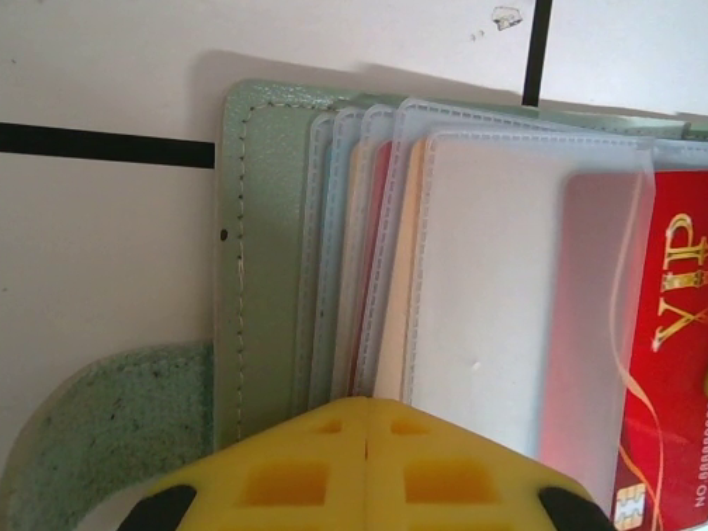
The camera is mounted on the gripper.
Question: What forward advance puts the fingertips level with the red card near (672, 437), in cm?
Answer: 2.4 centimetres

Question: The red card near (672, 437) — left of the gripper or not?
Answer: no

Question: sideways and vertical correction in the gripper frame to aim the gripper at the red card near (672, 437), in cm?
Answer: 7.2 centimetres to the right; 3.0 centimetres down

